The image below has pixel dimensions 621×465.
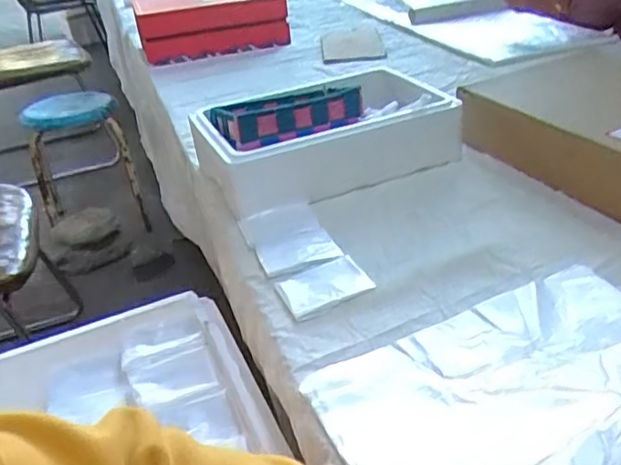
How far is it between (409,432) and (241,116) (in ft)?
1.549

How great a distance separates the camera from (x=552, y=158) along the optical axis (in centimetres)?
69.5

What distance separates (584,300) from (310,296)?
255 mm

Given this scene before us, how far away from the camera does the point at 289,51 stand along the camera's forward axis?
1255 mm

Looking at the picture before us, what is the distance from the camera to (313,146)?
739 mm

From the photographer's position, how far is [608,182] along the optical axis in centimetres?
64.2

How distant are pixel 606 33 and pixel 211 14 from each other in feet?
2.507

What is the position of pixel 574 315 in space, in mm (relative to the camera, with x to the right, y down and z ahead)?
(234, 74, 542)

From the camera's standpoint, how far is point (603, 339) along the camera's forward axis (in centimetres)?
51.4

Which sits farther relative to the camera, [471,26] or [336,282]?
[471,26]

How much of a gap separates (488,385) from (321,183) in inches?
13.87

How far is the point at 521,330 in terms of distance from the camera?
0.529 meters

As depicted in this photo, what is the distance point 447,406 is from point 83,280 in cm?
141.5

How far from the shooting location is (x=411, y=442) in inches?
17.67

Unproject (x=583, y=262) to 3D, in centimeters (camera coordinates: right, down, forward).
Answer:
(26.8, 2.9, 60.2)

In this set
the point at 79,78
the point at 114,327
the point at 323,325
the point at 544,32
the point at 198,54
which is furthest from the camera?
the point at 79,78

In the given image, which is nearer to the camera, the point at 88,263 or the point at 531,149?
the point at 531,149

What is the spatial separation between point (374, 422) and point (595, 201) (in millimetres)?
375

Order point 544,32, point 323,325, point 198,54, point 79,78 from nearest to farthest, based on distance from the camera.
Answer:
point 323,325 → point 544,32 → point 198,54 → point 79,78

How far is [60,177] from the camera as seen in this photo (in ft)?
6.520

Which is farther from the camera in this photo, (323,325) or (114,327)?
(114,327)

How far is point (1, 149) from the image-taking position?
2311mm

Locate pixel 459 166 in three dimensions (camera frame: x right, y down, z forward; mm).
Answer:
(190, -84, 785)
